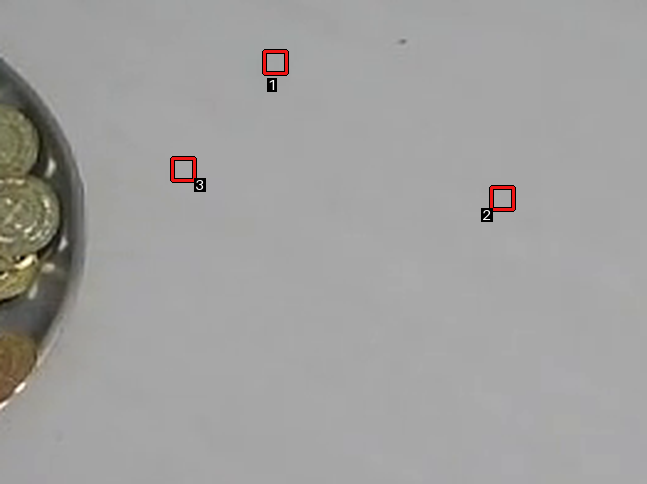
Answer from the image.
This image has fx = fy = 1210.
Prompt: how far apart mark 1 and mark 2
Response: Just about 10.7 cm.

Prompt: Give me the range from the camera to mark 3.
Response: 47.2 cm from the camera.

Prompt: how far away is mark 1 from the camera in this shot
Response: Somewhere near 50.7 cm.

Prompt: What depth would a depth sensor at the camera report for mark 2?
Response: Around 49.9 cm.

